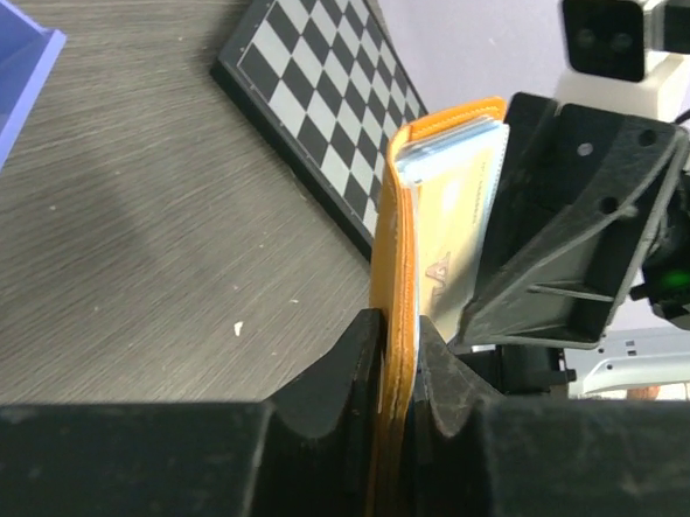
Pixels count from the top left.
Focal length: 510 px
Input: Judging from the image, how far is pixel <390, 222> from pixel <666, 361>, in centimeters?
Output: Between pixel <390, 222> and pixel <666, 361>, the distance is 46.4 cm.
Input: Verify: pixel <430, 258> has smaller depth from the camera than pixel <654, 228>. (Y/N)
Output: Y
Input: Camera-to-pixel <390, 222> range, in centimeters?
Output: Looking through the camera, pixel <390, 222> is about 13.3 cm away.
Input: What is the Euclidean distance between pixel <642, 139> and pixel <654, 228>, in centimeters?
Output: Taking depth into account, pixel <642, 139> and pixel <654, 228> are 3.9 cm apart.
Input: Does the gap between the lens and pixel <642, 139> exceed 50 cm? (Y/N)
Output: N
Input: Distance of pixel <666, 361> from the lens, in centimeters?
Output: In camera coordinates, pixel <666, 361> has a depth of 46.5 cm.
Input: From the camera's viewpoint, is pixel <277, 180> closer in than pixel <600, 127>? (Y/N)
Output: N
